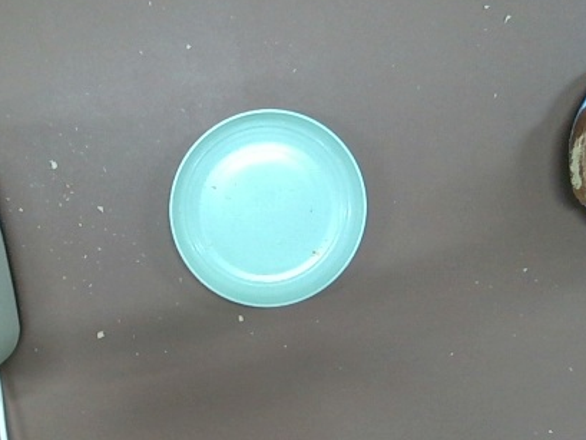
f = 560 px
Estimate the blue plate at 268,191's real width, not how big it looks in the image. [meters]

Close to 0.198 m.

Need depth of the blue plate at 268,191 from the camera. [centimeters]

I'd say 57.2 cm.

